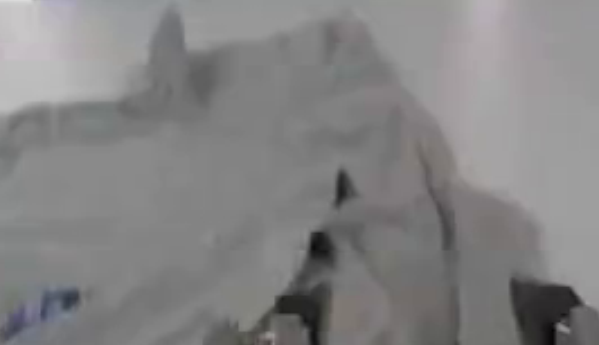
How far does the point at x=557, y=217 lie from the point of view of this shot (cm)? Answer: It's about 37 centimetres away.
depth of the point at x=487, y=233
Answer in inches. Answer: About 14 inches.
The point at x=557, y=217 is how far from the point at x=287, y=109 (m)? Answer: Just about 0.19 metres.
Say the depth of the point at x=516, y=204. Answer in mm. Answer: About 378 millimetres.
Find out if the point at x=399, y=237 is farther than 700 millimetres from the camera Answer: No.
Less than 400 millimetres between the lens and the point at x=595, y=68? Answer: No.
